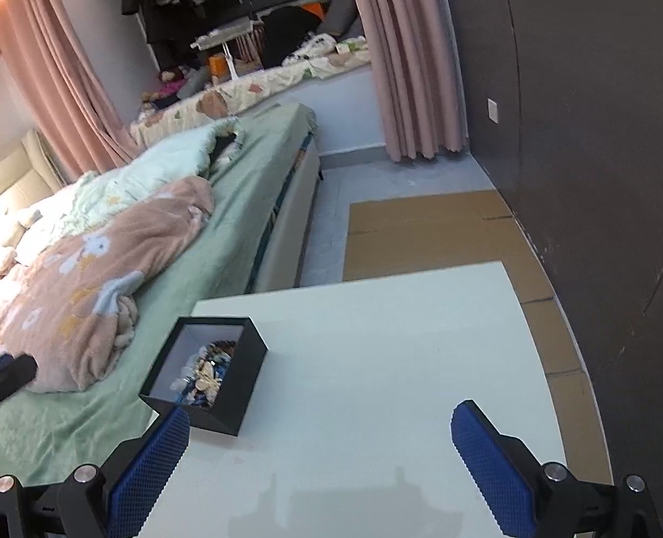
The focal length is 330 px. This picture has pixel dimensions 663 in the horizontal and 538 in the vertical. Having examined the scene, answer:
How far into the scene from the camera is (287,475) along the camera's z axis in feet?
0.87

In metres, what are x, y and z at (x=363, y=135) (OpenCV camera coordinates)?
(0.182, -0.762, 1.771)

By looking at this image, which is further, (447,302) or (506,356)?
(447,302)

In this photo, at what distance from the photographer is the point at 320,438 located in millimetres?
288

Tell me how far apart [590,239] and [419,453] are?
0.73 m

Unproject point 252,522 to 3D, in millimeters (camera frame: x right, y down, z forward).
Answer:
(-71, 227, 230)

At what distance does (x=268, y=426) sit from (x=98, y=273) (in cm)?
48.0

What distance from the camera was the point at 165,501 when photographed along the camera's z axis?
25.2 centimetres

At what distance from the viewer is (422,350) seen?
0.34 metres

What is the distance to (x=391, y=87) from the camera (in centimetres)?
142.6

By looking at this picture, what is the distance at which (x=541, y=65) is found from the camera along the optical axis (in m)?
0.66

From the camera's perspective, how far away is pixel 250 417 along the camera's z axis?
1.056 ft

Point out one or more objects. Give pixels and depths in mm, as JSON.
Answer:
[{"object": "box", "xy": [233, 395], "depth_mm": 309}, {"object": "jewelry", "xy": [206, 370], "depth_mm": 321}]

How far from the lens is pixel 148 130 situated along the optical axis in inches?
69.36

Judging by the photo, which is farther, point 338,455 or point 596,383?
point 596,383

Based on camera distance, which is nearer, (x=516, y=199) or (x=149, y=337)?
(x=149, y=337)

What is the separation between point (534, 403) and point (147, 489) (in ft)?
1.02

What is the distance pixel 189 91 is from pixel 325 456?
250.0 centimetres
